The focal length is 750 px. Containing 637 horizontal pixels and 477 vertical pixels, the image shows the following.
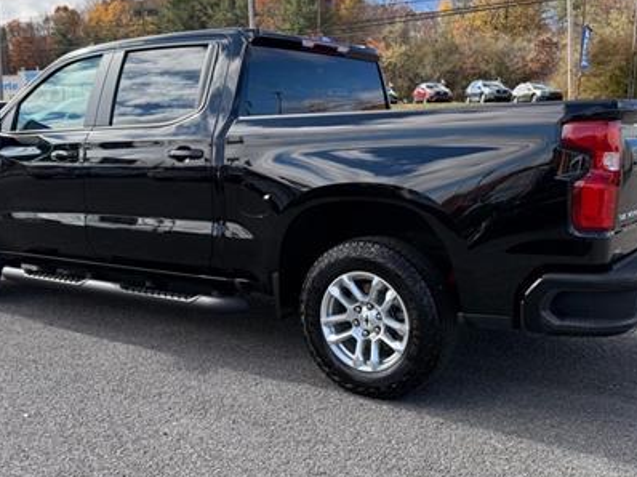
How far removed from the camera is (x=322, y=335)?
392 centimetres

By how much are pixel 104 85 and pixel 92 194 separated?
0.71 meters

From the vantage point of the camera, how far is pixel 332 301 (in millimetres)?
3898

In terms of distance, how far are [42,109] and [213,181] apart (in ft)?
5.76

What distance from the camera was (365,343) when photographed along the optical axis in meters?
3.86

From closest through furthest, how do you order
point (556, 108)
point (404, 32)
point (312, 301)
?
1. point (556, 108)
2. point (312, 301)
3. point (404, 32)

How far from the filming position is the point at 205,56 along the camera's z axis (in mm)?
4431

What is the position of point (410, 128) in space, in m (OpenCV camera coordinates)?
(0.44, -0.52, 3.59)

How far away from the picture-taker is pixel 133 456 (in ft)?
10.7

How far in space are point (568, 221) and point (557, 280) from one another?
26cm

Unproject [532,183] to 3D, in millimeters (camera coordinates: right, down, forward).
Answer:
(927, -240, 3280)

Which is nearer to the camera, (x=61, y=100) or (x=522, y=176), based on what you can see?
(x=522, y=176)

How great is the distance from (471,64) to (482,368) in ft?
189

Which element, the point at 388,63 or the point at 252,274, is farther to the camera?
the point at 388,63

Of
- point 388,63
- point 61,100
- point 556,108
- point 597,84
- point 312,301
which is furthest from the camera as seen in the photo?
point 388,63

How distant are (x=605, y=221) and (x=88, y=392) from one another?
2.73 m

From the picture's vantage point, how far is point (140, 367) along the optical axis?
4399mm

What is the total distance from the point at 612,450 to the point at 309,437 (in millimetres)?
1329

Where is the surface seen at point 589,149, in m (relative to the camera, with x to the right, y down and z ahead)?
(1.15, -0.38, 3.21)

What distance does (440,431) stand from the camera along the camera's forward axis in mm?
3505

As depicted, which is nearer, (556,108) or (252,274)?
(556,108)

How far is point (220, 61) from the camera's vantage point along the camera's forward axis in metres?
4.36

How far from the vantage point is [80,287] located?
16.3 feet
